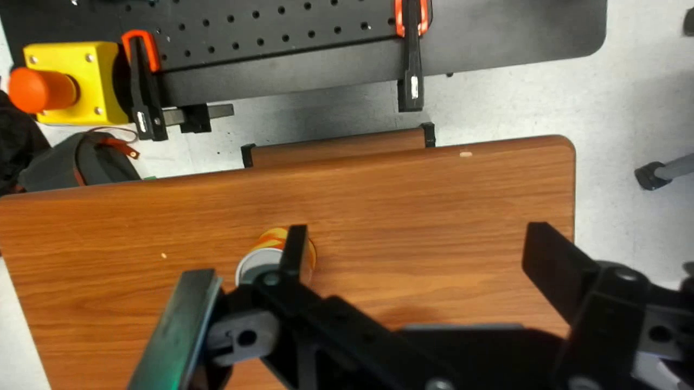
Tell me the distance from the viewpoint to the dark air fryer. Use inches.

dark air fryer not found

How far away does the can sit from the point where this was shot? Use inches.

about 14.5 inches

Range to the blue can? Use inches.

not visible

